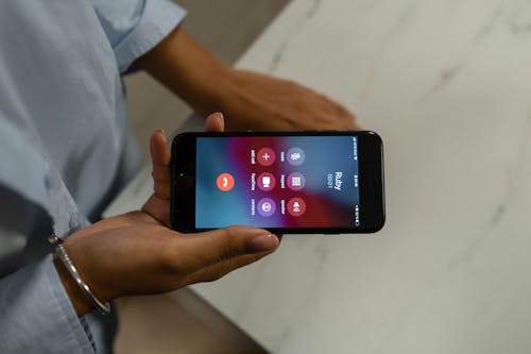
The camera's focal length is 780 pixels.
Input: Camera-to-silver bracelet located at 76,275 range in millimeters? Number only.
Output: 503
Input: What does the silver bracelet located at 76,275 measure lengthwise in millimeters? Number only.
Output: 62
